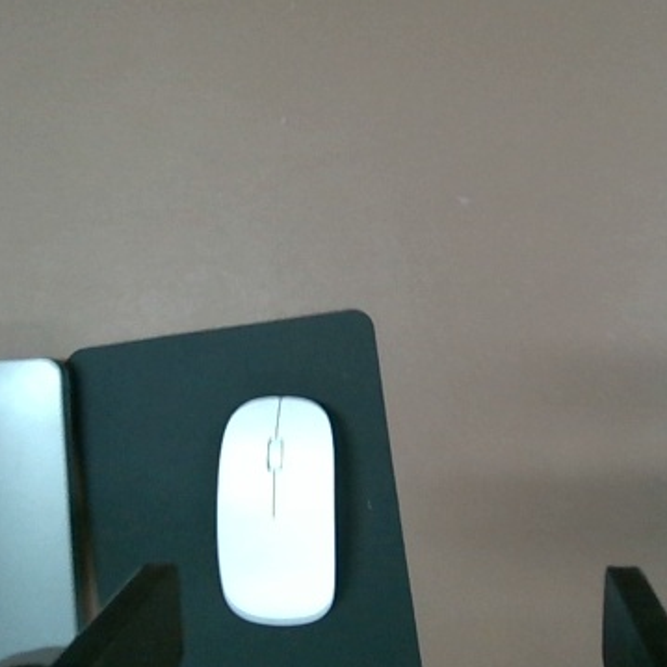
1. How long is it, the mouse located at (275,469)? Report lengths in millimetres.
114
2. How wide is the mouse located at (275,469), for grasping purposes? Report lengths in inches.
2
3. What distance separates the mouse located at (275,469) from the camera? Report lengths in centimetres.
35
